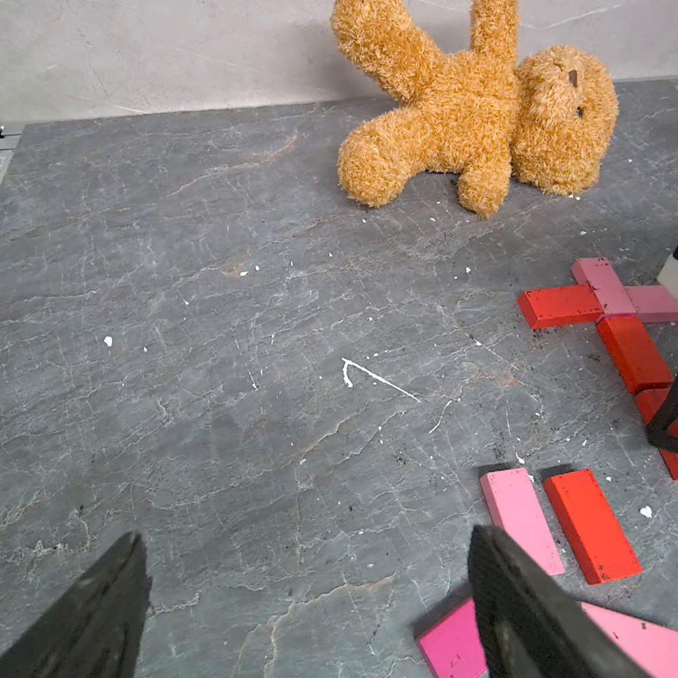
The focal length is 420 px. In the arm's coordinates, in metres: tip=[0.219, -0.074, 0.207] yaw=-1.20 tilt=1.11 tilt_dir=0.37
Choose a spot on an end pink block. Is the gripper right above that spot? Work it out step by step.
End pink block: pixel (656, 646)
Where the gripper would land: (308, 620)
Gap right in the image ≈ 0.194 m
Gap up in the image ≈ -0.012 m
Image right, in the arm's axes = (cos(yaw), sin(yaw)) = (cos(-1.20), sin(-1.20)) = (0.362, -0.932)
Image up, in the arm's axes = (-sin(yaw), cos(yaw)) = (0.932, 0.362)
Move = gap right · image right + gap up · image up = 0.194 · (0.362, -0.932) + (-0.012) · (0.932, 0.362) = (0.059, -0.185) m
New position = tip + move = (0.219, -0.074) + (0.059, -0.185) = (0.278, -0.259) m
Length of the move = √(0.059² + (-0.185)²) = 0.194 m
Lined up (within 0.02 m)? 0.194 ≥ 0.02, so no
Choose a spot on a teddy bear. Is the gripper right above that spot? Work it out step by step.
Teddy bear: pixel (491, 118)
Where the gripper would land: (308, 620)
Gap right in the image ≈ 0.184 m
Gap up in the image ≈ 0.391 m
Image right, in the arm's axes = (cos(yaw), sin(yaw)) = (cos(-1.20), sin(-1.20)) = (0.362, -0.932)
Image up, in the arm's axes = (-sin(yaw), cos(yaw)) = (0.932, 0.362)
Move = gap right · image right + gap up · image up = 0.184 · (0.362, -0.932) + 0.391 · (0.932, 0.362) = (0.431, -0.030) m
New position = tip + move = (0.219, -0.074) + (0.431, -0.030) = (0.650, -0.104) m
Length of the move = √(0.431² + (-0.030)²) = 0.432 m
Lined up (within 0.02 m)? 0.432 ≥ 0.02, so no
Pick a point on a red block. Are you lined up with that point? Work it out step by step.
Red block: pixel (605, 553)
Where the gripper would land: (308, 620)
Gap right in the image ≈ 0.184 m
Gap up in the image ≈ 0.031 m
Image right, in the arm's axes = (cos(yaw), sin(yaw)) = (cos(-1.20), sin(-1.20)) = (0.362, -0.932)
Image up, in the arm's axes = (-sin(yaw), cos(yaw)) = (0.932, 0.362)
Move = gap right · image right + gap up · image up = 0.184 · (0.362, -0.932) + 0.031 · (0.932, 0.362) = (0.096, -0.160) m
New position = tip + move = (0.219, -0.074) + (0.096, -0.160) = (0.315, -0.234) m
Length of the move = √(0.096² + (-0.160)²) = 0.187 m
Lined up (within 0.02 m)? 0.187 ≥ 0.02, so no
